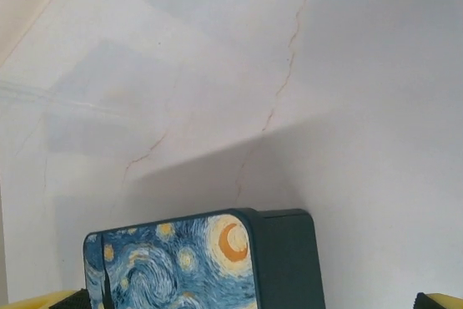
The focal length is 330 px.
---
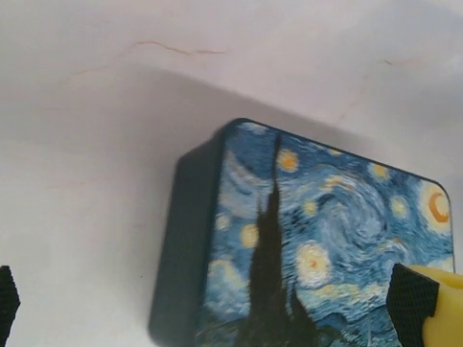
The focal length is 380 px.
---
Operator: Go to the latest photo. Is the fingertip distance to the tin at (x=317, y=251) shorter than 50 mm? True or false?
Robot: false
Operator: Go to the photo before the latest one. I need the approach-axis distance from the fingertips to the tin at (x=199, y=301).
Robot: about 69 mm
